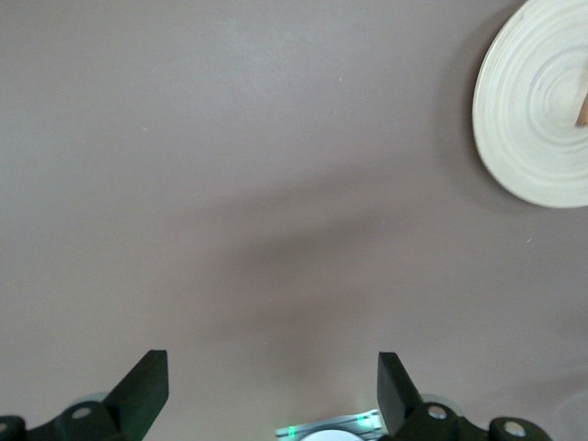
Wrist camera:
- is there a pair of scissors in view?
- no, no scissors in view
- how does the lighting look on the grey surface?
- it's soft and uneven, with a blurry dark shadow around the middle.
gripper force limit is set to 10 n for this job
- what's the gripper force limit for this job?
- 10 n
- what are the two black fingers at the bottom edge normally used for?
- gripping and picking things up
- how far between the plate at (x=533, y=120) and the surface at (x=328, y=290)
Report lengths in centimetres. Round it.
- 38 cm.
